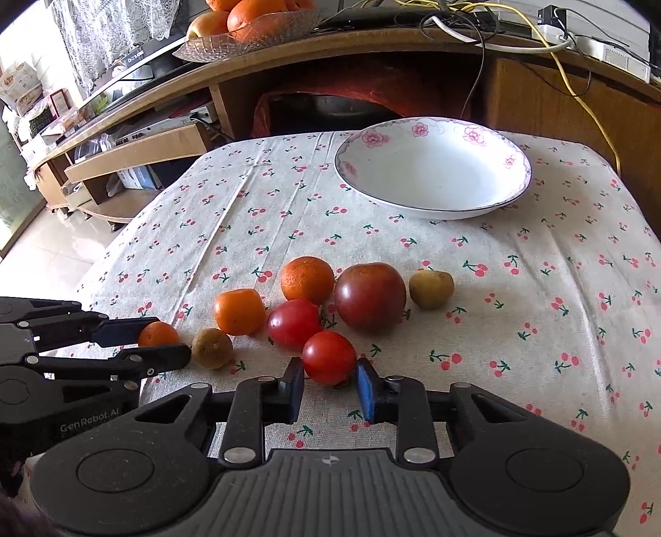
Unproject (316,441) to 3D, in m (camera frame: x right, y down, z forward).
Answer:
(-0.008, 0.076, 0.143)

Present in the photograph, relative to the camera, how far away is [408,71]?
37.4 centimetres

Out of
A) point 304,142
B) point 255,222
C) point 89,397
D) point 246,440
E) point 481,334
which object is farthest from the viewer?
point 304,142

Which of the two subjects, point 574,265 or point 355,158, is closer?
point 574,265

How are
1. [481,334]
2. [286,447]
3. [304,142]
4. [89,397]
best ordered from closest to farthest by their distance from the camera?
[89,397], [286,447], [481,334], [304,142]

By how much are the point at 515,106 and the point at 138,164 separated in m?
0.64

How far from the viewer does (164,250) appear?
264 mm

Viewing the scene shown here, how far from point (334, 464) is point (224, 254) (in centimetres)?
22.2

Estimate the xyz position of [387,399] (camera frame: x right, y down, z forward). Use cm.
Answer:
(1.8, 3.5, 9.5)

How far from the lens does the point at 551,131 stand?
27.0cm

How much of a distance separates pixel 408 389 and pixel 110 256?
0.36 metres

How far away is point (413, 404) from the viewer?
82 millimetres

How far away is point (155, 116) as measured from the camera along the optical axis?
0.47 metres

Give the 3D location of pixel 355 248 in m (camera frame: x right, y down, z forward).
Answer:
(0.017, -0.032, 0.225)

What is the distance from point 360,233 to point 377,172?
79 mm

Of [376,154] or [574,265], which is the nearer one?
[574,265]

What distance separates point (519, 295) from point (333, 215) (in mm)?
161

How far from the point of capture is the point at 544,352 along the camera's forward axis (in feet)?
0.48

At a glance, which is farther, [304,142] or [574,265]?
[304,142]

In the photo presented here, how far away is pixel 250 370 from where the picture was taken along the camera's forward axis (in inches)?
6.88

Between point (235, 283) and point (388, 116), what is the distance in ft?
1.15

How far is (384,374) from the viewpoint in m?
0.16

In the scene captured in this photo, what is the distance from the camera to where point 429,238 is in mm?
220
